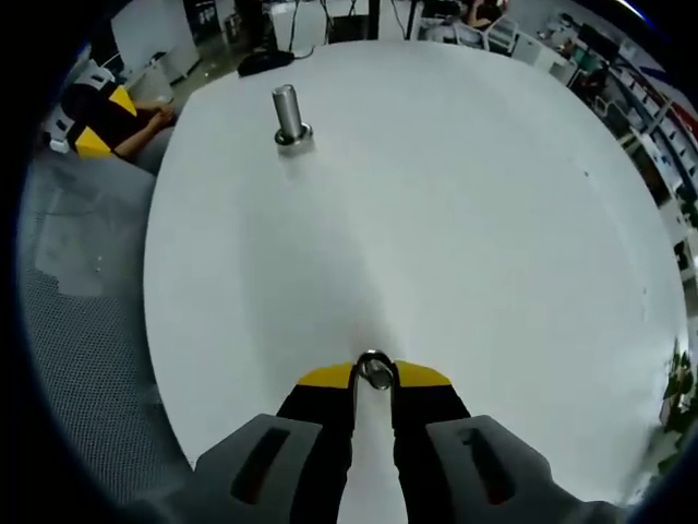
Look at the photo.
the small metal washer at (375, 370) distance from lens	11.9 cm
depth of the stud at (287, 114)	15.6 cm
farther target (the spot at pixel (371, 97), the spot at pixel (253, 277))	the spot at pixel (371, 97)
the spot at pixel (516, 271) distance to camera	15.8 cm
point-to-point distance the spot at pixel (516, 271)–the small metal washer at (375, 370)	13.3 cm
depth to the spot at pixel (220, 155)	19.9 cm
